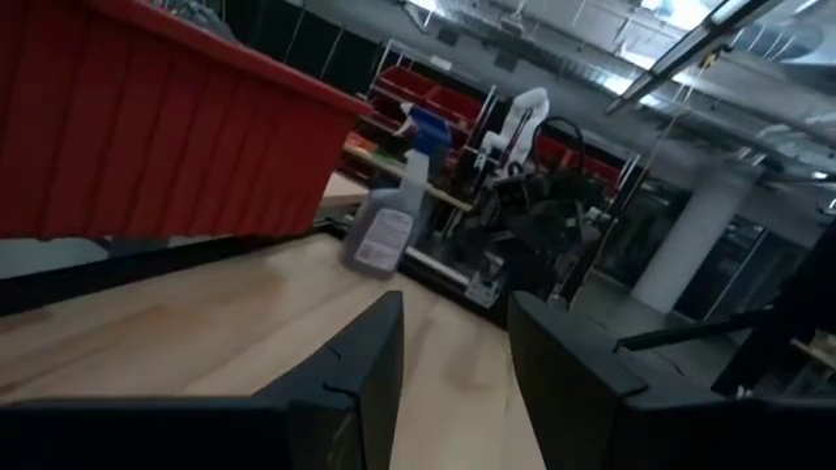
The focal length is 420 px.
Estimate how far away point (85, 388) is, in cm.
28.0
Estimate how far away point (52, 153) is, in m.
0.308
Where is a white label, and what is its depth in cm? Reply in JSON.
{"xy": [387, 235], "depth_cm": 66.9}
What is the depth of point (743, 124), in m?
4.666
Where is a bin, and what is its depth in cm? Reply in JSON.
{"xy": [173, 137], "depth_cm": 37.7}
